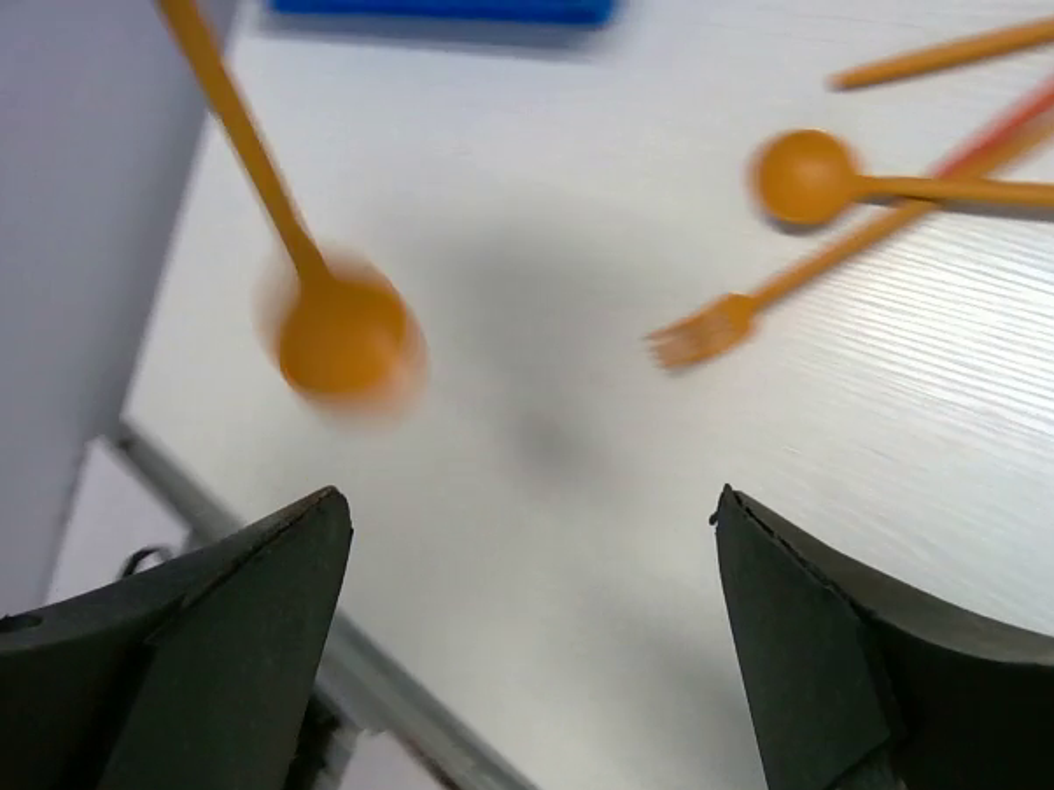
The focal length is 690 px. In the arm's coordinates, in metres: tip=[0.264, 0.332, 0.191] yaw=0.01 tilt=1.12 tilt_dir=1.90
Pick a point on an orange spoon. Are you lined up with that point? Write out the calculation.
Orange spoon: pixel (804, 177)
Spot straight below the gripper: (771, 518)
Offset right in the picture ~ 0.023 m
Offset up in the picture ~ 0.142 m
Picture right, in the arm's axes = (cos(yaw), sin(yaw)) = (cos(0.01), sin(0.01)) = (1.000, 0.010)
Picture up, in the arm's axes = (-sin(yaw), cos(yaw)) = (-0.010, 1.000)
Move = offset right * picture right + offset up * picture up = 0.023 * (1.000, 0.010) + 0.142 * (-0.010, 1.000) = (0.022, 0.142) m
New position = tip + move = (0.264, 0.332) + (0.022, 0.142) = (0.286, 0.474) m
Length of the move = sqrt(0.022**2 + 0.142**2) = 0.144 m
Lined up (within 0.02 m)? 0.144 >= 0.02, so no
